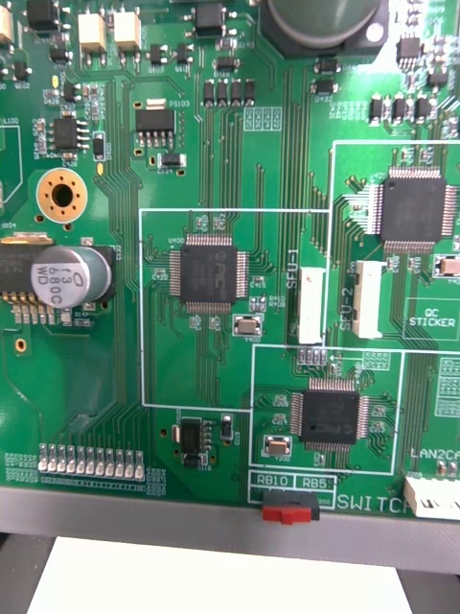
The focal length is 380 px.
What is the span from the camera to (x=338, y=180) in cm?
6.2

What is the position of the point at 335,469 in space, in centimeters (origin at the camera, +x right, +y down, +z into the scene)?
(2.1, 3.0, 6.9)

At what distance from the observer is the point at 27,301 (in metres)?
0.069

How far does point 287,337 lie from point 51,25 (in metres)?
0.066

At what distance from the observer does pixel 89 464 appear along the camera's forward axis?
0.074m

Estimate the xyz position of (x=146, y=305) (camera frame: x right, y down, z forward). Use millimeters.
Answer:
(-14, 0, 68)

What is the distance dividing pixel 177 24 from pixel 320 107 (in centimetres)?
2.7

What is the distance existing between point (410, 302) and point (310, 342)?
1.8 centimetres

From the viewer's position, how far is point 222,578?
0.797 ft

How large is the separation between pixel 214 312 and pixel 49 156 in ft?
0.132

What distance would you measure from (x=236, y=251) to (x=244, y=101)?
0.025m

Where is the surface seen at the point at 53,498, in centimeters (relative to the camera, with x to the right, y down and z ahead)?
(-3.5, 3.9, 7.7)

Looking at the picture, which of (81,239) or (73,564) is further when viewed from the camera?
(73,564)

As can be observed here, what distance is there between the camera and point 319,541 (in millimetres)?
72

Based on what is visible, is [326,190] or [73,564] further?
[73,564]

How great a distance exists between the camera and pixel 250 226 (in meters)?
0.064

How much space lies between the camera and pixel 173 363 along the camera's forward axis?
0.069 m

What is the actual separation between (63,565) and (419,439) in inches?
11.01

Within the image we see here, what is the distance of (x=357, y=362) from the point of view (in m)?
0.066

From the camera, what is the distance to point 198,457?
7.2 cm
